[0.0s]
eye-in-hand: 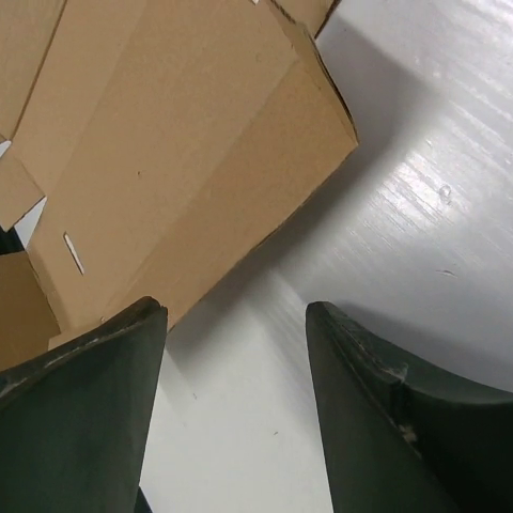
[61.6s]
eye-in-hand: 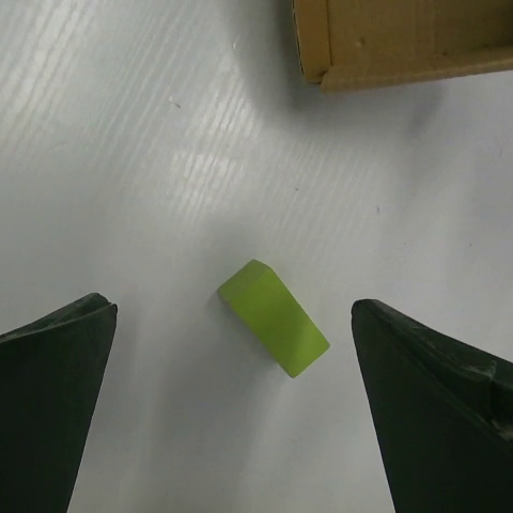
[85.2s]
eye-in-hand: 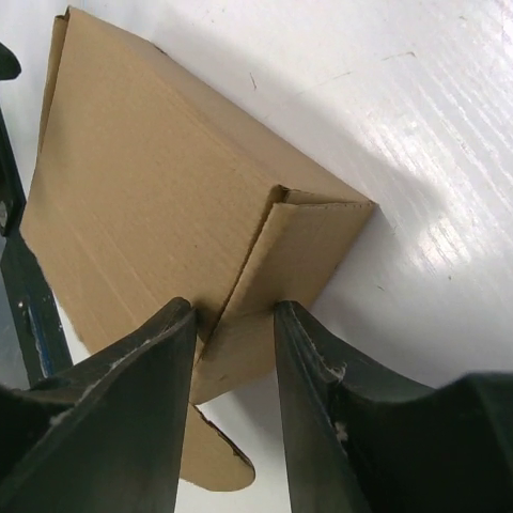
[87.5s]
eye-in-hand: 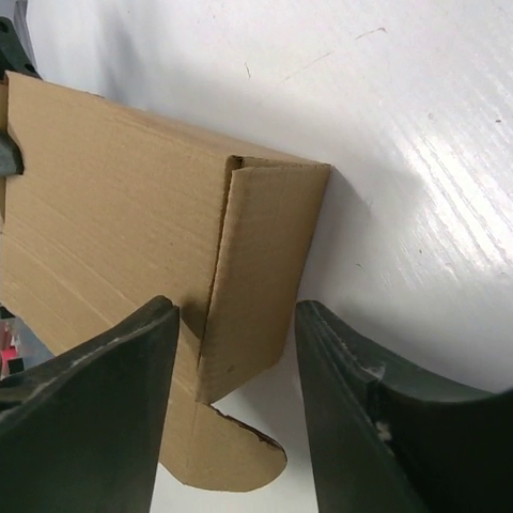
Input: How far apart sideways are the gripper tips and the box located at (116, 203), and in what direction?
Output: From here, 0.049 meters left.
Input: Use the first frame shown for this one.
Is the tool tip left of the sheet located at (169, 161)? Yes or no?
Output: no
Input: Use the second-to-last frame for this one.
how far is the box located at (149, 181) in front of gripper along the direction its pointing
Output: Approximately 0.045 meters.
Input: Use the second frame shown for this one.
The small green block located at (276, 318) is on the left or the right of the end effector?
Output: My answer: right.
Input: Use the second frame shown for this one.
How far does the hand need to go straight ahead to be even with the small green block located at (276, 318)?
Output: Something like 0.020 meters.
